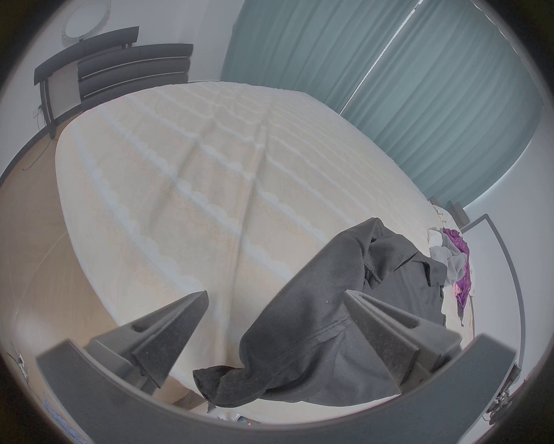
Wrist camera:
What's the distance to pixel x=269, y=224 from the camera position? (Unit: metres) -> 0.181m
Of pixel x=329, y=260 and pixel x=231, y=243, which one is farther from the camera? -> pixel x=329, y=260
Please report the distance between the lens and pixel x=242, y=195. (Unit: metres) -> 0.186m
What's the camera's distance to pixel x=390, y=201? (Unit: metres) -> 0.402m
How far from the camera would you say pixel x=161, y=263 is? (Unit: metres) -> 0.114m
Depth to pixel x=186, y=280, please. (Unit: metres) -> 0.117m
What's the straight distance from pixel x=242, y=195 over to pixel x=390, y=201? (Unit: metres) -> 0.460m
